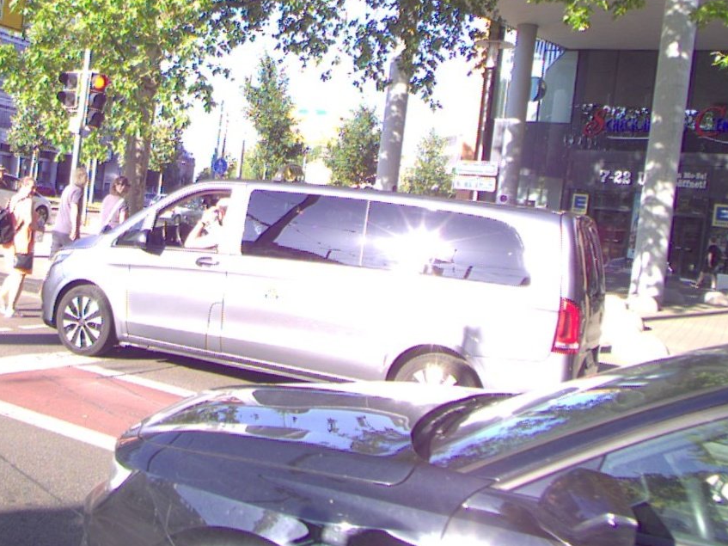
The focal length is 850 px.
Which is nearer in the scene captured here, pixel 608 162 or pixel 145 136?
pixel 145 136

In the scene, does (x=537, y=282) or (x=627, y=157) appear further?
(x=627, y=157)

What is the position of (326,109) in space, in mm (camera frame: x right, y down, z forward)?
(-2244, -9087, 49250)

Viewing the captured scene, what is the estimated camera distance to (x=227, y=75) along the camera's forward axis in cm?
1545

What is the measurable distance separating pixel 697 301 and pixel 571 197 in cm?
1041

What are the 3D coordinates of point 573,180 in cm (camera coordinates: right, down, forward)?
(846, -378, 3758)

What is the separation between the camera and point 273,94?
37.7m

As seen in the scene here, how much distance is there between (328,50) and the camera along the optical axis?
707 inches

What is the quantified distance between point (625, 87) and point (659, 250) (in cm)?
1928

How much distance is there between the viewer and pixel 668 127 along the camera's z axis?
2473 cm

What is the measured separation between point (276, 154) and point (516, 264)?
104 ft

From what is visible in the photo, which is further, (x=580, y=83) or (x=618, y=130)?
(x=580, y=83)

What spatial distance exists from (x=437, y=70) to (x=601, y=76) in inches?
939

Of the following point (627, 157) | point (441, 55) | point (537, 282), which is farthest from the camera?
point (627, 157)

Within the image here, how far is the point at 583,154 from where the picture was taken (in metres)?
37.4

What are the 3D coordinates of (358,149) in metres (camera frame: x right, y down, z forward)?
(-0.38, -6.31, 45.40)

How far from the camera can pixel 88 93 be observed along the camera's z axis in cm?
1222

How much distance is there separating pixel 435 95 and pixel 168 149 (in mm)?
30882

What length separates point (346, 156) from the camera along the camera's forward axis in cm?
4532

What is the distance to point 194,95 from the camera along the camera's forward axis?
1627 cm

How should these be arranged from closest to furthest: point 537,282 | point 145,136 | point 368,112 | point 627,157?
point 537,282, point 145,136, point 627,157, point 368,112

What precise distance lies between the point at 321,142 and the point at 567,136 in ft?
47.6

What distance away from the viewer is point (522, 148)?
36810 millimetres
